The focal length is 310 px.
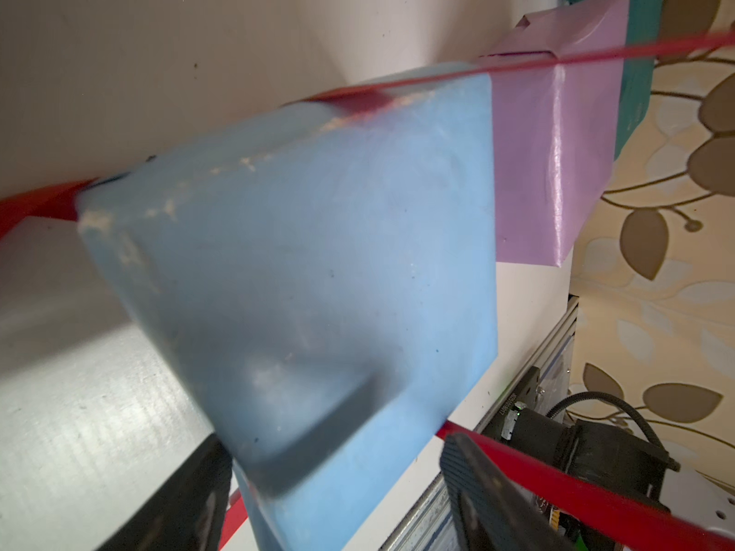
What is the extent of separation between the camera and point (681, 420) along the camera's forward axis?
1.920ft

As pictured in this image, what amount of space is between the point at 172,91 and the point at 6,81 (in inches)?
1.81

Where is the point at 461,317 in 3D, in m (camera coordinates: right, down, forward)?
(0.037, 0.016, 0.129)

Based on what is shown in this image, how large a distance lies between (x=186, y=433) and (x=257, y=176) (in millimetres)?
130

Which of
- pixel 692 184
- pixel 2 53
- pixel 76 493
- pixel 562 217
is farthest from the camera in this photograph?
pixel 692 184

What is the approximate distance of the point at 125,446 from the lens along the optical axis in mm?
120

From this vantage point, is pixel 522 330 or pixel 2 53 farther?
pixel 522 330

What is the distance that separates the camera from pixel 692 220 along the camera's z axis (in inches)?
19.50

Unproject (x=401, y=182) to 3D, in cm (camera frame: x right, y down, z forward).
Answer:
(1.0, -2.7, 9.5)

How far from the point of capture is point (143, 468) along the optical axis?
0.415 feet

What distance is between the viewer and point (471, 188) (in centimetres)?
11.8

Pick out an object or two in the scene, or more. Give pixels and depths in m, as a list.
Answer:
- light blue box (328, 238): 0.082 m

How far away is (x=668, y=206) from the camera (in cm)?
50.6

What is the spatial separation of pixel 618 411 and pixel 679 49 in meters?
0.569

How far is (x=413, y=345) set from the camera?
0.366 ft

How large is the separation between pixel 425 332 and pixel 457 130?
6.7cm

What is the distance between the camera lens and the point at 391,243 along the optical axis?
0.318 ft

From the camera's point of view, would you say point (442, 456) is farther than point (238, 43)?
No
